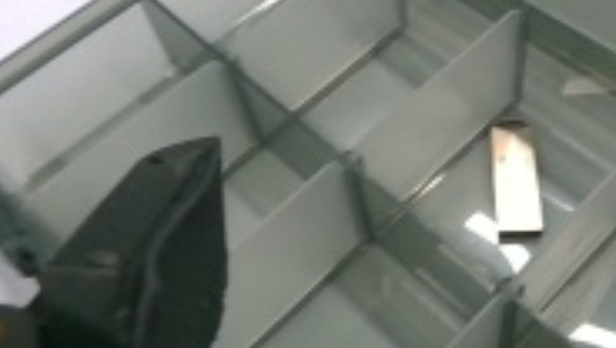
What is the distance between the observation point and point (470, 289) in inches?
6.64

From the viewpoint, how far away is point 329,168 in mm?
166

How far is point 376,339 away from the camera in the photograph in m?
0.187

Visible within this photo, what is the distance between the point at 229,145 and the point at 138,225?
149mm

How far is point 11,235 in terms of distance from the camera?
0.189m

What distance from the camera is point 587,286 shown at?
18.3cm

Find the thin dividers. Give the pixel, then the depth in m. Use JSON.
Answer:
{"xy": [433, 122], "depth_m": 0.189}

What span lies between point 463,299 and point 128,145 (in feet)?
0.307

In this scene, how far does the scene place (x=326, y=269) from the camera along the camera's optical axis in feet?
0.638

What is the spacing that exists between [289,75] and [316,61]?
0.034 feet

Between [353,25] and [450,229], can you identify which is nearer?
[450,229]

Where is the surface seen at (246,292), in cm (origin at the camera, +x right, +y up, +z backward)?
(-1.4, -2.8, -17.5)

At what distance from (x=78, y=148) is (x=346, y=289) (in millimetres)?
103

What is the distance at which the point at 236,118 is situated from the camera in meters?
0.212

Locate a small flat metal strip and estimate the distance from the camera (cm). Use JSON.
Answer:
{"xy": [517, 182], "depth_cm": 20.1}

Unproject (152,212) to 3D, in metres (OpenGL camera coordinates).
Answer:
(-0.015, -0.004, -0.072)

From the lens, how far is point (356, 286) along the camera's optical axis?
0.196 metres

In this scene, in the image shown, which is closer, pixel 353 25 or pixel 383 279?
pixel 383 279

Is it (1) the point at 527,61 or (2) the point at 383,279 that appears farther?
(1) the point at 527,61
